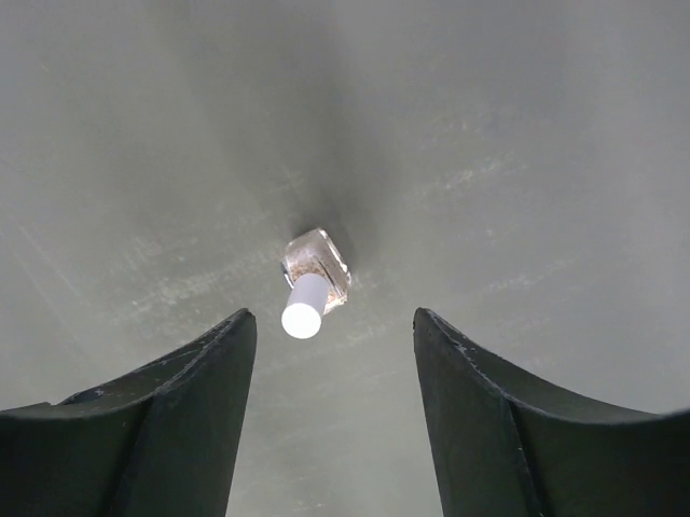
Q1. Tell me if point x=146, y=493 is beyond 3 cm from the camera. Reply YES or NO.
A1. YES.

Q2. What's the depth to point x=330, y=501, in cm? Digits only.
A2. 29.5

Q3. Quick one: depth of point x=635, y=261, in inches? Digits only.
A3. 8.7

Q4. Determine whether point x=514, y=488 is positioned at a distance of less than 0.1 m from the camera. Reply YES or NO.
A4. YES.

